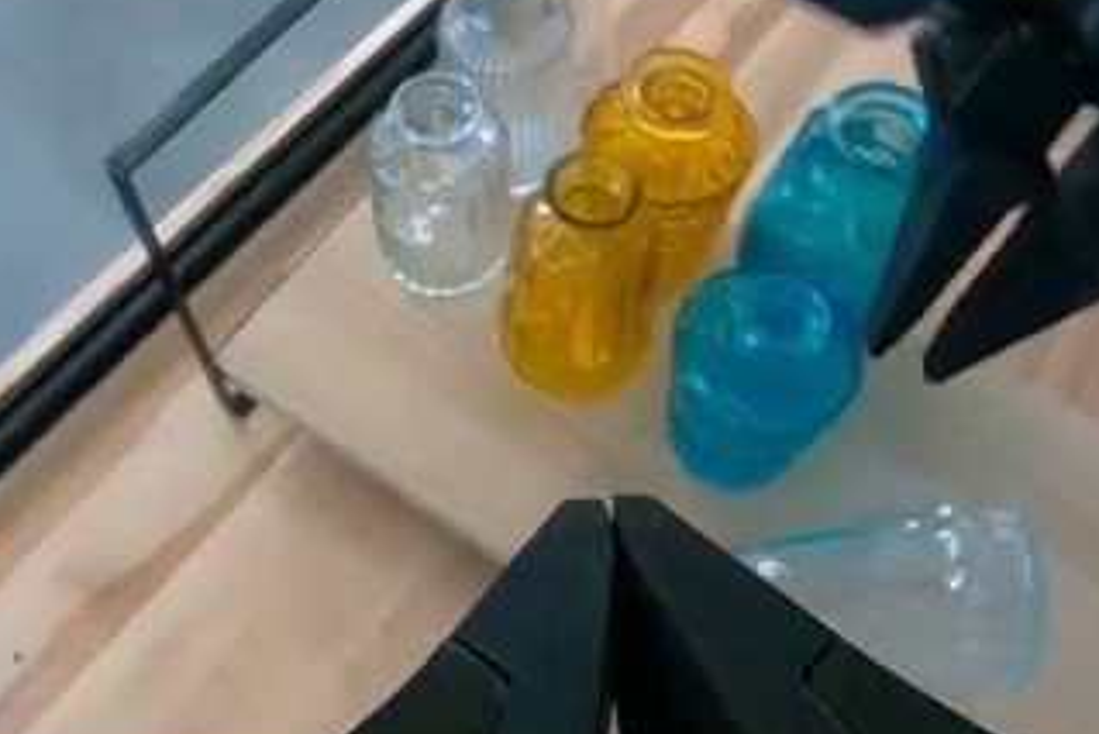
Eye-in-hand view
Q1. To pick up the amber vase @ [583, 256], how wide is it across? Use m.
A1. 0.056

Q2. Depth to the amber vase @ [583, 256], please. Use m.
A2. 0.411

